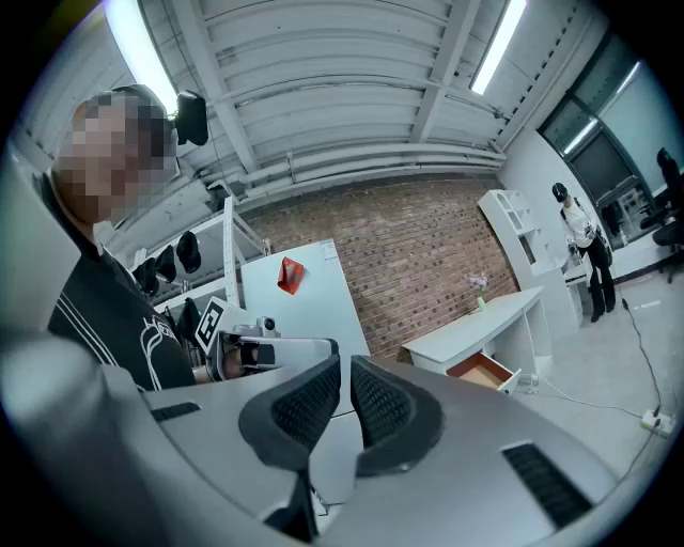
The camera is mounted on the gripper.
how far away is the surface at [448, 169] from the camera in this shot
By my estimate, the surface at [448, 169] is 1.99 m from the camera.
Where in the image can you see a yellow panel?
I can't tell, because I don't see any yellow panel.
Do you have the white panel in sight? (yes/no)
Yes.
